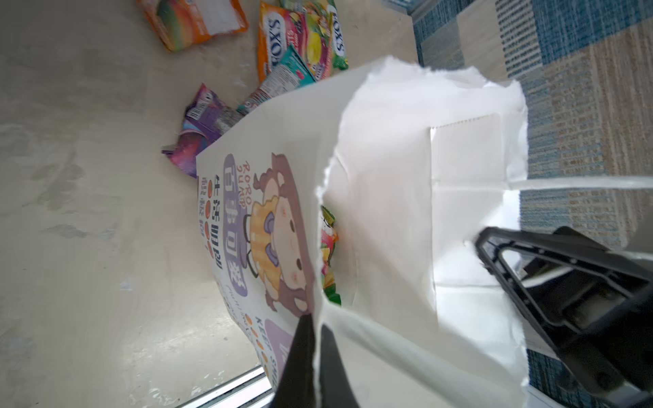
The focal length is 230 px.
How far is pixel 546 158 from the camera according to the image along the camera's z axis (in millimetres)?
494

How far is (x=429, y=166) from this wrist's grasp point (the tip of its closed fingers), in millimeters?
144

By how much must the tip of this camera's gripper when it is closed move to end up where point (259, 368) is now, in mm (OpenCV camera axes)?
(-91, 221, 292)

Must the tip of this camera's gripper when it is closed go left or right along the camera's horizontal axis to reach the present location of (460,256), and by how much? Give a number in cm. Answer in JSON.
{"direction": "right", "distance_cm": 11.0}

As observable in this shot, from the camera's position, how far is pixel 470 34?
592 mm

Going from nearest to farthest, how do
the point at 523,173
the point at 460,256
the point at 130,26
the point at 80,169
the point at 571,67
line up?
the point at 523,173 < the point at 460,256 < the point at 80,169 < the point at 130,26 < the point at 571,67

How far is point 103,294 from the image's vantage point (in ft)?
0.986

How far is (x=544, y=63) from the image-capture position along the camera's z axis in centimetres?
47.9

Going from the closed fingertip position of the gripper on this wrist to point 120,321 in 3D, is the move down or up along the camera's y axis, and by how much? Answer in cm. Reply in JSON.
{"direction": "down", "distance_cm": 10.6}

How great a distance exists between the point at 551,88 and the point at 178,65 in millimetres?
723

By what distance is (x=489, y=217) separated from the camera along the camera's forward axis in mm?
155

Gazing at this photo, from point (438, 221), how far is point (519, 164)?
6.0 cm

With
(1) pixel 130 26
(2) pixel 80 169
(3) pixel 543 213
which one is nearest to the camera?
(2) pixel 80 169

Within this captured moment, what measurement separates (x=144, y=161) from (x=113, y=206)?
0.230ft

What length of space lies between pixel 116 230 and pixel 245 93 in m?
0.283

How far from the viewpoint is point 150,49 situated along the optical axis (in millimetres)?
350

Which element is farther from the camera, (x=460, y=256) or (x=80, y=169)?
(x=80, y=169)

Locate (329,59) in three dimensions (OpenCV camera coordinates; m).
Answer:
(0.032, -0.263, 0.465)

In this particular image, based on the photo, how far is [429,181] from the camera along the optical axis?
180mm

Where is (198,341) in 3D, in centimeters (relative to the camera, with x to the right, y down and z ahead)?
(-17.4, 20.5, 34.6)

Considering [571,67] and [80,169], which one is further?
[571,67]

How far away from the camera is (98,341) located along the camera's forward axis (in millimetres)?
294

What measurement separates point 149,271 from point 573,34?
843mm

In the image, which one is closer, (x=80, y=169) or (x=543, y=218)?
(x=80, y=169)

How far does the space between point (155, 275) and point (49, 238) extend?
12.4 centimetres

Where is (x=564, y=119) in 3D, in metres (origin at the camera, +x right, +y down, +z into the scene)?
(0.512, -0.147, 0.463)

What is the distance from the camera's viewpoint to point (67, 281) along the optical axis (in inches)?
11.23
